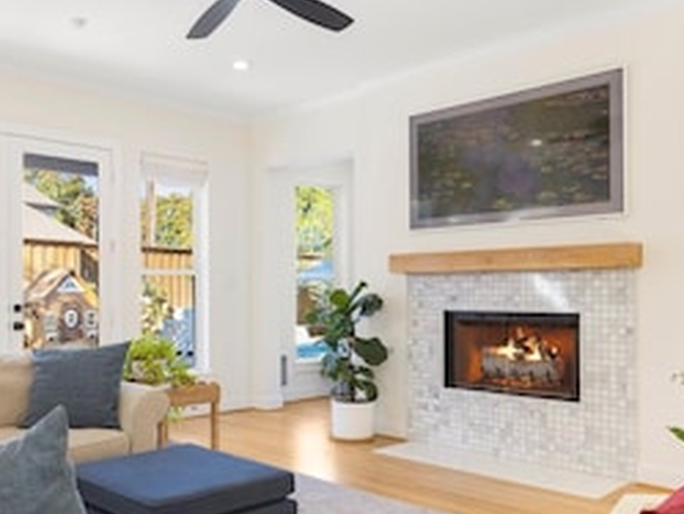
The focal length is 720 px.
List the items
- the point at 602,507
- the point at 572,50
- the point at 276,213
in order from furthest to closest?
the point at 276,213 → the point at 572,50 → the point at 602,507

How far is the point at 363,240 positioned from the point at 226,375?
1790 mm

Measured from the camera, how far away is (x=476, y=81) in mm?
5070

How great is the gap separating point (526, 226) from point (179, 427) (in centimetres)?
306

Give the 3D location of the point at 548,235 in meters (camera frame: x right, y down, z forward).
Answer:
(1.26, -0.13, 4.74)

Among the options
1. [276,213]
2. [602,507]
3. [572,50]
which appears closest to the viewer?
[602,507]

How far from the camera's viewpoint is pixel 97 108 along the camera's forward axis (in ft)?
17.8

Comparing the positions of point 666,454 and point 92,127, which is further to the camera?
point 92,127

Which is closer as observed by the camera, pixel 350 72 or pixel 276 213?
pixel 350 72

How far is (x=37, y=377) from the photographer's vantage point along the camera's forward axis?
11.1 feet

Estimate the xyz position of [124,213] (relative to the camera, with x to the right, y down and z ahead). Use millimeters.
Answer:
(-1749, -343, 5546)

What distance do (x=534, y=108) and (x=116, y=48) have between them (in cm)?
271

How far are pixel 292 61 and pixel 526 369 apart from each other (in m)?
2.60

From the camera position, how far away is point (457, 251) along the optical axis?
16.5 ft

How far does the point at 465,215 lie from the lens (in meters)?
5.06

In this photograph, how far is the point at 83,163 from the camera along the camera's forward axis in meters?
5.35

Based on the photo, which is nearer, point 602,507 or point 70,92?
point 602,507

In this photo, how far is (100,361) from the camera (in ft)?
11.2

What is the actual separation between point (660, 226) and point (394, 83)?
220 cm

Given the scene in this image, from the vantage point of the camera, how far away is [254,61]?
16.5 ft

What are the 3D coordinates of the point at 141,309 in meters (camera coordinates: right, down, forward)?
(-1.67, 0.43, 5.70)

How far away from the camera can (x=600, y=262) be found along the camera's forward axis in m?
4.35

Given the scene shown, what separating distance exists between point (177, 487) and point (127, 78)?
12.0 ft
